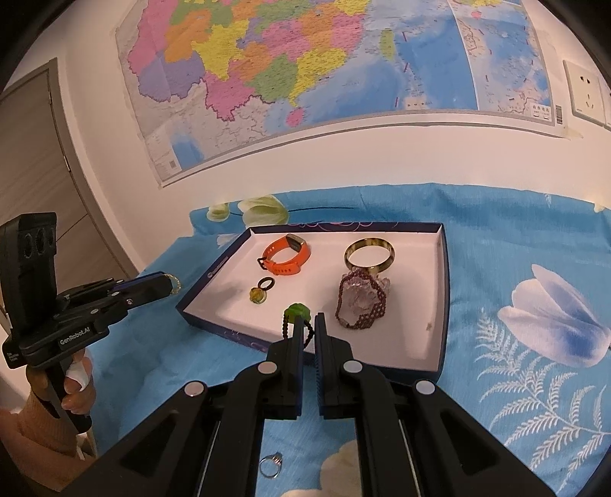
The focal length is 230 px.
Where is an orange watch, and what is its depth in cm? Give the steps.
Pixel: (287, 268)
Endpoints: (272, 273), (300, 237)
Size in the image = sqrt((300 - 272)^2 + (273 - 237)^2) = 46 px
True size ≈ 6.1 cm
Distance from the camera = focal length * true size / size in the image = 230 * 6.1 / 46 = 30.5 cm
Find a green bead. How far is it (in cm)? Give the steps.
Pixel: (296, 309)
Endpoints: (284, 314), (310, 311)
Size in the image = sqrt((310 - 284)^2 + (314 - 311)^2) = 26 px
True size ≈ 1.5 cm
Distance from the camera = focal length * true size / size in the image = 230 * 1.5 / 26 = 13.3 cm
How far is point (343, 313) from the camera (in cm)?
22.3
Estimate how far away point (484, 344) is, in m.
0.147
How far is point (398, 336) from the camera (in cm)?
18.7
